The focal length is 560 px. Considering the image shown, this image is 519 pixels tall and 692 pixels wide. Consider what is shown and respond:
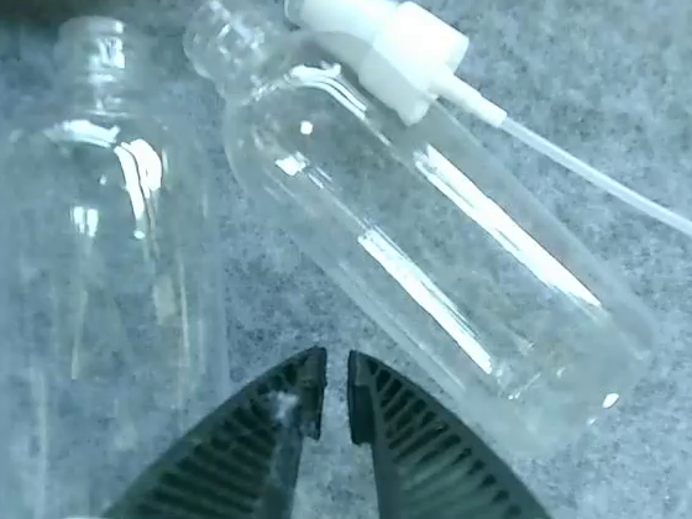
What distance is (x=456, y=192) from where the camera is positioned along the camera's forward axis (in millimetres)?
140

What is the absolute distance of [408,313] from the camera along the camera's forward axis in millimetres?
135

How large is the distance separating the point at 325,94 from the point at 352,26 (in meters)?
0.018

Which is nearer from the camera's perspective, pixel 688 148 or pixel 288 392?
pixel 288 392

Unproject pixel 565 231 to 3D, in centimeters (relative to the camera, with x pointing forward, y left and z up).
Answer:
(14.0, -5.6, 0.7)

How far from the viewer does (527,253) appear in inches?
5.47

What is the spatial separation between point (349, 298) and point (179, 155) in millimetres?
54

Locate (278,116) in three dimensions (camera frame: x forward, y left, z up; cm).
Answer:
(13.9, 1.7, 3.5)

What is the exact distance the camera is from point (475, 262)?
138 mm

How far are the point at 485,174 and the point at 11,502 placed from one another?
0.133 m

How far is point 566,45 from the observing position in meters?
0.146

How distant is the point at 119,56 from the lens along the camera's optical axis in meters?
0.140

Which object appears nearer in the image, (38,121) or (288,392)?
(288,392)

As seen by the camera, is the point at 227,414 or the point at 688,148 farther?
the point at 688,148

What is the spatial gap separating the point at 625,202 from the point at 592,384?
0.048m

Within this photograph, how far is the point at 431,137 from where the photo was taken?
0.141m

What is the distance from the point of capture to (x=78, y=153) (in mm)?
136

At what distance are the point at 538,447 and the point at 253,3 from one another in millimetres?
132

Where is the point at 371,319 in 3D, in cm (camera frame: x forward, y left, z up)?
(13.5, -0.6, -1.5)

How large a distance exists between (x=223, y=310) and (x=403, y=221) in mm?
49

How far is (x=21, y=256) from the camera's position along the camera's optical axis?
13.3cm
